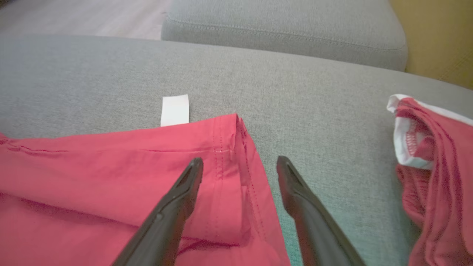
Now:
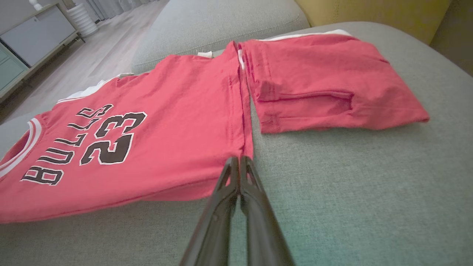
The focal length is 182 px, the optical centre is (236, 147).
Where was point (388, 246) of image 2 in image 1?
out of view
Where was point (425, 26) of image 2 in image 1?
out of view
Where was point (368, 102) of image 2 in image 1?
out of view
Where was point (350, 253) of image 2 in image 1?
out of view
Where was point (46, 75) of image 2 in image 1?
out of view
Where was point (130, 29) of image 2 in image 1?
out of view
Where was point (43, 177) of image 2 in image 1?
out of view
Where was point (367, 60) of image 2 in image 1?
out of view
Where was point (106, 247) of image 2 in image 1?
out of view
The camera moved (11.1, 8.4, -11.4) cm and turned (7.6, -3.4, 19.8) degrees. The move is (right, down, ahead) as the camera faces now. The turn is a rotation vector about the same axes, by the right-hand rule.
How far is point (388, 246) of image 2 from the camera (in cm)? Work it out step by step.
In image 1: out of view, so can't triangulate
Depth by eye: about 12.5 cm
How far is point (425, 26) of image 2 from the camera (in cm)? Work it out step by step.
In image 1: out of view, so can't triangulate
Depth by eye: about 41.7 cm
